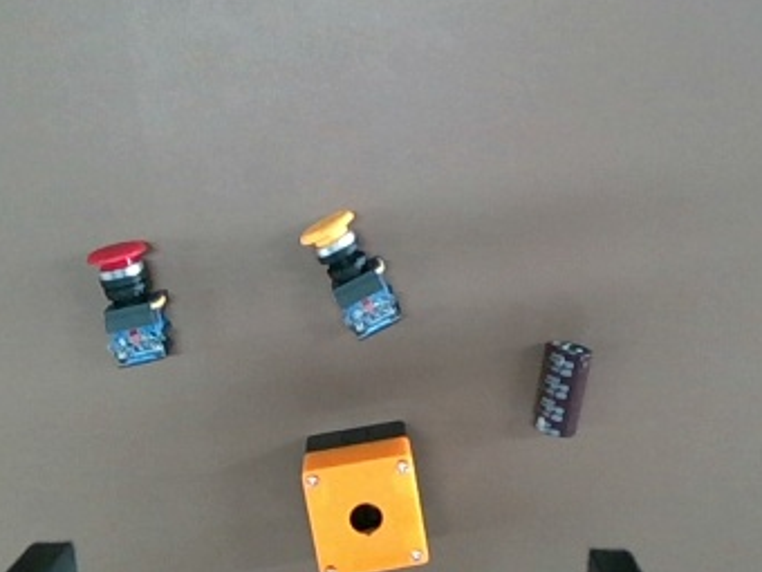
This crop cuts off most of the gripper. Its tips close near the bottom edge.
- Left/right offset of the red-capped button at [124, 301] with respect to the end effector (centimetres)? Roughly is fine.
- Left 17 cm
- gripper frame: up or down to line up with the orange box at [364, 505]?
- Down
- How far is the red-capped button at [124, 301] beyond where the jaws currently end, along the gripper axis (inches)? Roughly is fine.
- 16 in
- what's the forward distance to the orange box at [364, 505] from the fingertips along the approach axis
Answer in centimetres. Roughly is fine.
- 40 cm
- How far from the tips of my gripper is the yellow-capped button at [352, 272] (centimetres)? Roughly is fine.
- 42 cm
